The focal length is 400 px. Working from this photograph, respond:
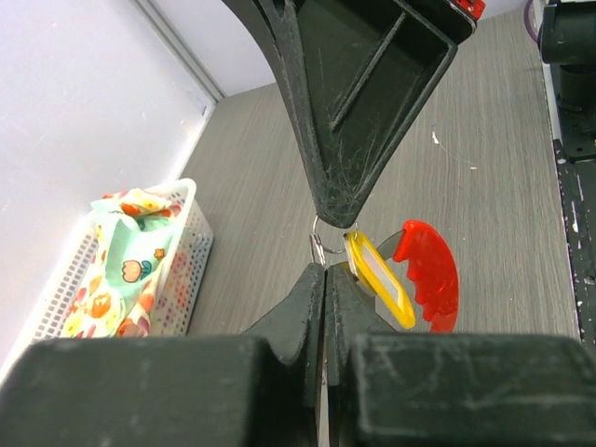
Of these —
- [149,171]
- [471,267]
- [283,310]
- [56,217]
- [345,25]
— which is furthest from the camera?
[149,171]

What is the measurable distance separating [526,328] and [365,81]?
0.343m

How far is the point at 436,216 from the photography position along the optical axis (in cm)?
50.5

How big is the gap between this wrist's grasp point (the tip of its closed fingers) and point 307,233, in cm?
45.5

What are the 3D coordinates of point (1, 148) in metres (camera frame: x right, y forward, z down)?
(-0.452, 0.649, -0.115)

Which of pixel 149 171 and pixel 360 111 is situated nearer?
pixel 360 111

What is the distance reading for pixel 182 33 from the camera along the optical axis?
0.929 meters

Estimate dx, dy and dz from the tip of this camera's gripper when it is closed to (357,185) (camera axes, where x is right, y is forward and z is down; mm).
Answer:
(12, -2, -33)

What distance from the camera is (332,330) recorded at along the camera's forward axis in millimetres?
87

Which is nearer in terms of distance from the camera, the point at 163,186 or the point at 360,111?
the point at 360,111

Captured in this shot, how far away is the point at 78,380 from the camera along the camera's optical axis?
0.034 m

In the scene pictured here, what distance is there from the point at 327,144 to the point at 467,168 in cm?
44.0

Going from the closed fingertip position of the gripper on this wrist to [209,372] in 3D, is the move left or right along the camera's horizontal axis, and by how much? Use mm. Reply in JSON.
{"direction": "left", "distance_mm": 17}

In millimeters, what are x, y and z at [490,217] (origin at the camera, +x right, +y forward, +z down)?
(232, 467, -7)

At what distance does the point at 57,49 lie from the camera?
733 millimetres

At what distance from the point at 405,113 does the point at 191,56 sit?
0.935 meters

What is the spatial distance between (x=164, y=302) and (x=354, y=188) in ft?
1.494

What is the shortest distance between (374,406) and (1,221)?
0.757m

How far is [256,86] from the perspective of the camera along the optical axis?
39.34 inches

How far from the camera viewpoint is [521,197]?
459 millimetres

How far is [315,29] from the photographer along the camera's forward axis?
144 mm

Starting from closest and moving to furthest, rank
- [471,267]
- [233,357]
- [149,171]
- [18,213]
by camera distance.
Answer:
[233,357] < [471,267] < [18,213] < [149,171]

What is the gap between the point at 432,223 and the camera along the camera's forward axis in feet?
1.648

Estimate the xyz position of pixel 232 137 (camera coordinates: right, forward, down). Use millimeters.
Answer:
(-139, 882, -185)

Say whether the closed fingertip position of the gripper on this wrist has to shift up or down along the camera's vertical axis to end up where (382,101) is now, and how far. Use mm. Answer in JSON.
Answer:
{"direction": "up", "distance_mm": 64}

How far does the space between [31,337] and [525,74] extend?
834mm

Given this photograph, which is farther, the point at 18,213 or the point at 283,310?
the point at 18,213
